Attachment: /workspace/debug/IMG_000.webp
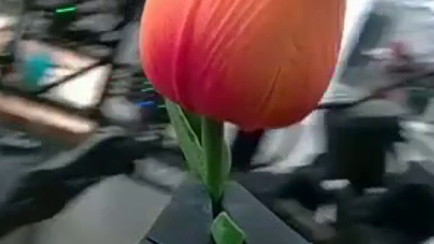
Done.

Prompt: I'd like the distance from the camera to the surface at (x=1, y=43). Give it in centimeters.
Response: approx. 193.6 cm

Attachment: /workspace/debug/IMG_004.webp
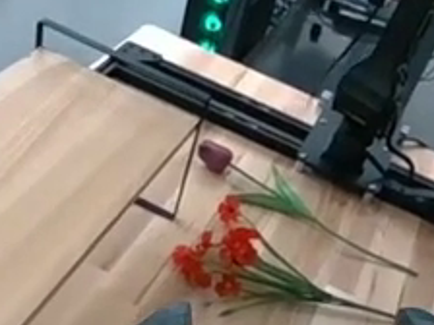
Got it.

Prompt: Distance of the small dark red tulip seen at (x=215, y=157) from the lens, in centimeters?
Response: approx. 83.6 cm

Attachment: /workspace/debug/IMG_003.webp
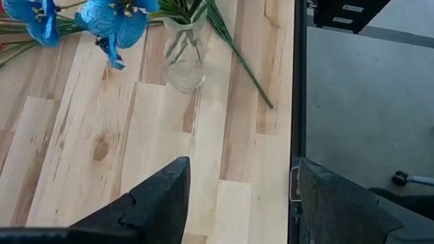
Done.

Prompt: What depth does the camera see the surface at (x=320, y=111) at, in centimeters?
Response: approx. 135.6 cm

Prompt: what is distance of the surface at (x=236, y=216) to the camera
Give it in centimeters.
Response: approx. 35.9 cm

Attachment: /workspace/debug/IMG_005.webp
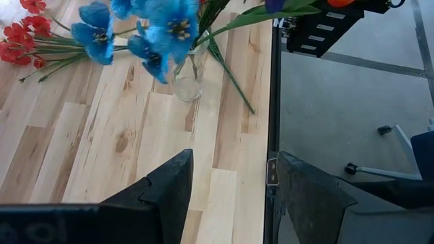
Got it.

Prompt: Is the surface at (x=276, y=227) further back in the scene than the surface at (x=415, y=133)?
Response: no

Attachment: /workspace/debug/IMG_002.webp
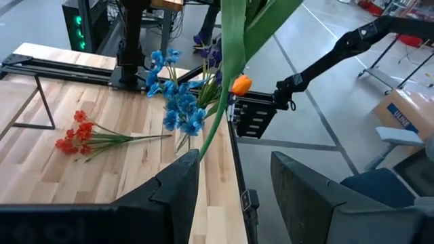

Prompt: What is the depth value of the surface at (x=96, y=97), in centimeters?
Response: approx. 71.7 cm

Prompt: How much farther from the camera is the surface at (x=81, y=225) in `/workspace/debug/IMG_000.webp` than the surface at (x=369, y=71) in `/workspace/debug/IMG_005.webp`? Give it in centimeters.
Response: 95.1 cm

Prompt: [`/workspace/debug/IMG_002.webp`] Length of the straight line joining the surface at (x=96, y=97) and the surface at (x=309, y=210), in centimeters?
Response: approx. 78.6 cm

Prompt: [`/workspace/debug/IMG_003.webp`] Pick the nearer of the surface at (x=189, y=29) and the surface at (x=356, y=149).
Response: the surface at (x=189, y=29)

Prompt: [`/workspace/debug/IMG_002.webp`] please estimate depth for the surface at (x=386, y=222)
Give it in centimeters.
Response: approx. 4.3 cm

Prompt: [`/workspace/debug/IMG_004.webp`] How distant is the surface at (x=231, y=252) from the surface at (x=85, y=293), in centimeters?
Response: approx. 16.1 cm

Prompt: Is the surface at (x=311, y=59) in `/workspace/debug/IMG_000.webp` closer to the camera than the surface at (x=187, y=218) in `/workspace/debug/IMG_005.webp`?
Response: yes

